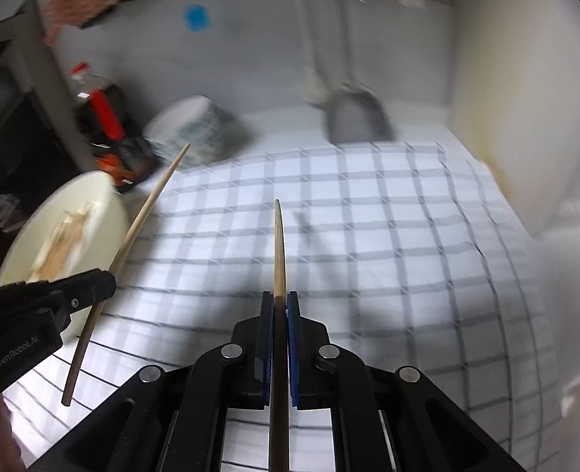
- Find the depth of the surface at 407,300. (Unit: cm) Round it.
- 21 cm
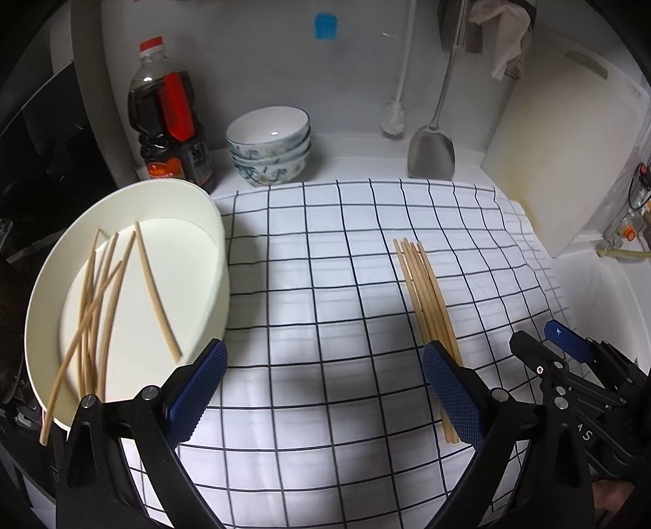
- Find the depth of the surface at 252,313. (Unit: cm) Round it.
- 24 cm
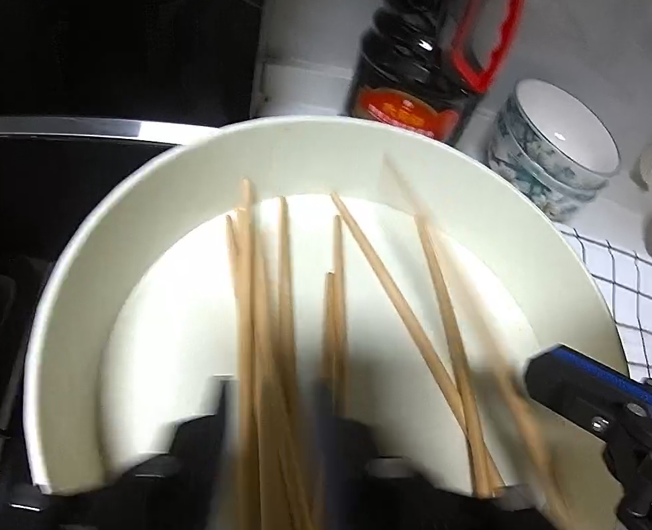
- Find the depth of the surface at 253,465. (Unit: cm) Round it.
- 16 cm
